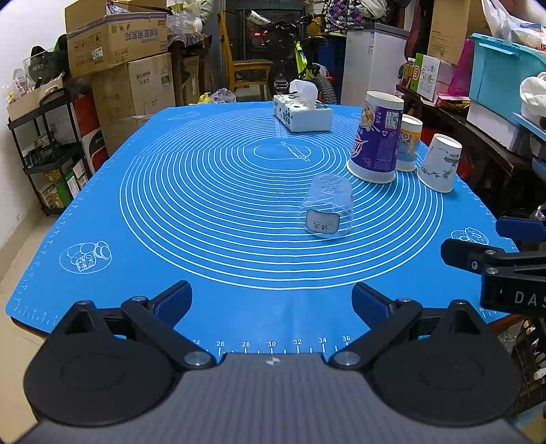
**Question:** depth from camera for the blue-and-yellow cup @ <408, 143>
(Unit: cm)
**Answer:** 35.1 cm

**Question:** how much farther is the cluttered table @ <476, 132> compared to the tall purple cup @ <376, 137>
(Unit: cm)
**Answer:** 30.8 cm

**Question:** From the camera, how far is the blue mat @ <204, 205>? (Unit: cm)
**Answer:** 30.2 cm

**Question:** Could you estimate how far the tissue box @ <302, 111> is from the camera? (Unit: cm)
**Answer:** 45.4 cm

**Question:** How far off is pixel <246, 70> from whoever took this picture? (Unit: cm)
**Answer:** 197.3 cm

